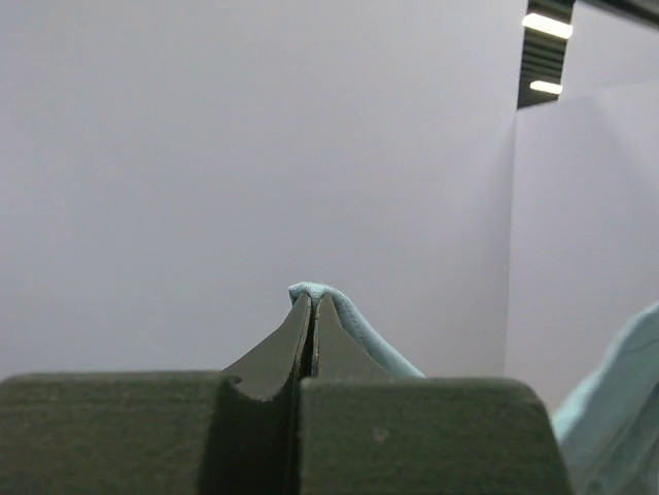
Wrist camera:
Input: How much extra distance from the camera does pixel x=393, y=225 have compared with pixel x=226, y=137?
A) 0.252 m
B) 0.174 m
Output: B
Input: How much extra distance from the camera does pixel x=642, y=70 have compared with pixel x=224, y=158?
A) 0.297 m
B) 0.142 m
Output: A
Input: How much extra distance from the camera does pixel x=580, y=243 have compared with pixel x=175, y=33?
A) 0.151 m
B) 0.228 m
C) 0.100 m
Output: B
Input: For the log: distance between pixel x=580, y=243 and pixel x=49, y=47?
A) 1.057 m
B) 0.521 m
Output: A
